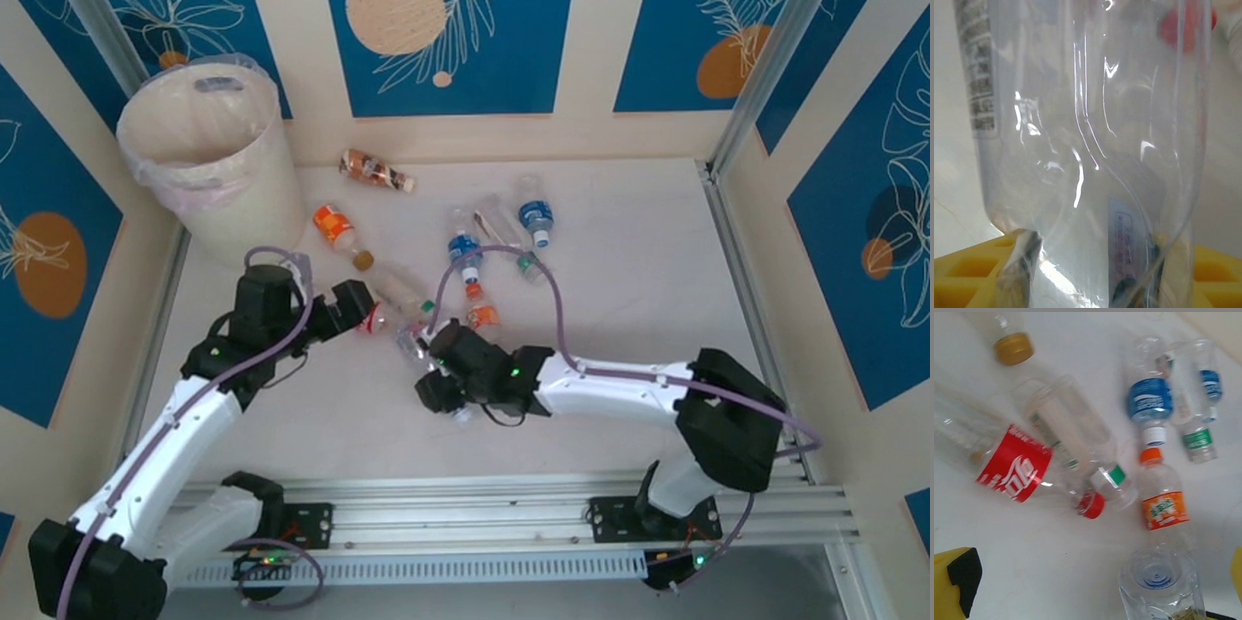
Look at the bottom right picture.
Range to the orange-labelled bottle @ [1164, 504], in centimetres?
32.4 cm
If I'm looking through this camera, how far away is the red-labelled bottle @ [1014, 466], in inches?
8.4 in
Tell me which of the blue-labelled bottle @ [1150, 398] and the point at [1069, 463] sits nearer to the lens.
the point at [1069, 463]
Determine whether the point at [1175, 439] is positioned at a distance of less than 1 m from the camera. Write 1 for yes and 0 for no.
1
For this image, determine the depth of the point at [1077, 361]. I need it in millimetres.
355 mm
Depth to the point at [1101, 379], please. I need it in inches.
14.7 in
